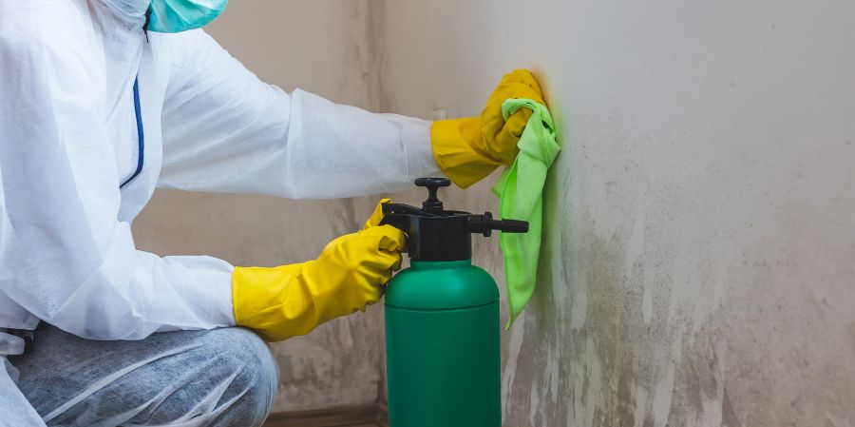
1. narrower than 0.01 metres, the black nozzle valve at (495,224)? (yes/no)
no
